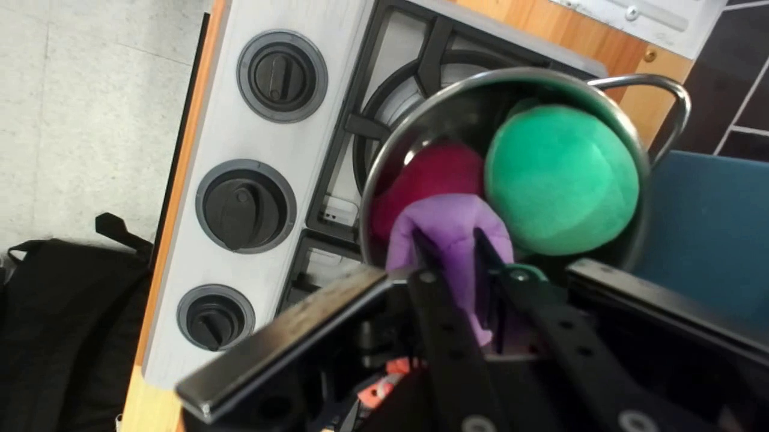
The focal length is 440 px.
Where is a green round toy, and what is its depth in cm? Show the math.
Location: (562, 174)
Endpoints: (520, 112), (600, 245)
Span in pixels = √((600 - 520)² + (245 - 112)²) = 155 px
Actual span ≈ 5.9 cm
Depth = focal length × actual span / span in pixels = 440 × 5.9 / 155 = 16.7 cm
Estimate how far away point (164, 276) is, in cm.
27.0
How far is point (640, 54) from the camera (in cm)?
25.4
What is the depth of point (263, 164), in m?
0.246
